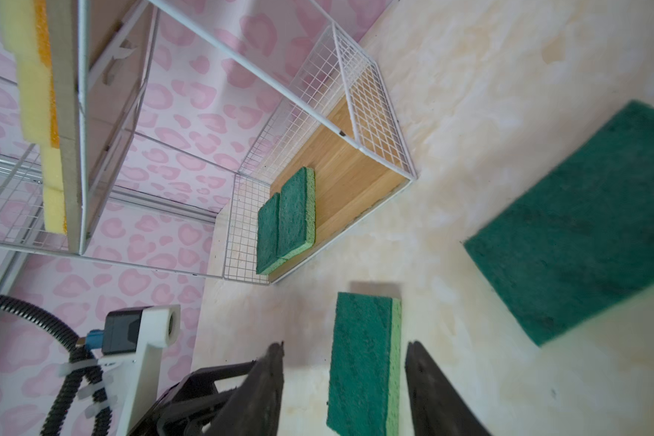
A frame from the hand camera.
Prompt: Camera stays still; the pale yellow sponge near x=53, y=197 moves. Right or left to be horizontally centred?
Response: Right.

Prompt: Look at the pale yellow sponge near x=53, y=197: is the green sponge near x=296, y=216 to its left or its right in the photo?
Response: Right.

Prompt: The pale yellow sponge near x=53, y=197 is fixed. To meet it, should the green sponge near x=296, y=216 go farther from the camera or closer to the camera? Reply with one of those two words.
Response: Closer.

